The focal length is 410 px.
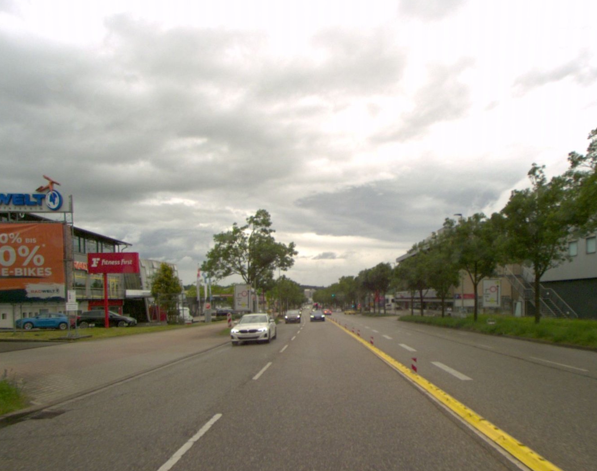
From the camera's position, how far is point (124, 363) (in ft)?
43.0

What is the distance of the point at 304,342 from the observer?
19.4m

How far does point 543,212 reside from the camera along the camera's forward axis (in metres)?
19.9

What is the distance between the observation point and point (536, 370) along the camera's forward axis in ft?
32.8

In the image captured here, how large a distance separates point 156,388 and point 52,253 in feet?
48.3

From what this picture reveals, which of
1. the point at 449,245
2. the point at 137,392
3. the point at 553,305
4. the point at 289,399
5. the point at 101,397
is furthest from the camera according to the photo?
the point at 553,305

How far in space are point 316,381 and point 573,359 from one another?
9.33 metres

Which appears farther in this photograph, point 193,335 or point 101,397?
point 193,335

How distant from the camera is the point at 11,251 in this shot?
20633 millimetres

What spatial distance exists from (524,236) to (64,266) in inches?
922

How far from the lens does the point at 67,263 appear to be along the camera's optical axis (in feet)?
68.9

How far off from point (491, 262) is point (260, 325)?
67.0 feet

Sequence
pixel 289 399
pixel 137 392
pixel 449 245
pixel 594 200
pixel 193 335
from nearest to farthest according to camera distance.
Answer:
pixel 289 399, pixel 137 392, pixel 594 200, pixel 193 335, pixel 449 245

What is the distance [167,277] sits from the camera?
122ft

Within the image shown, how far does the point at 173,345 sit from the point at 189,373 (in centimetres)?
823

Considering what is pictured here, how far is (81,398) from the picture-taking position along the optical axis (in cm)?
810

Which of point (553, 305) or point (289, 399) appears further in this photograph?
point (553, 305)

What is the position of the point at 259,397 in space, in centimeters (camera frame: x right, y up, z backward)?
(-75, -313, -750)

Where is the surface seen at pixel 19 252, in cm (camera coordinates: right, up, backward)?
(-1326, -97, -2063)

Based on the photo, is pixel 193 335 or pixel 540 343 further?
pixel 193 335

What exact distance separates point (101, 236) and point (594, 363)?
2241 inches

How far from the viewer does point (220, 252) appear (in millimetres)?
31215

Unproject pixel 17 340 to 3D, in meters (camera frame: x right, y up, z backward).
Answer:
(-12.89, -4.94, -19.12)
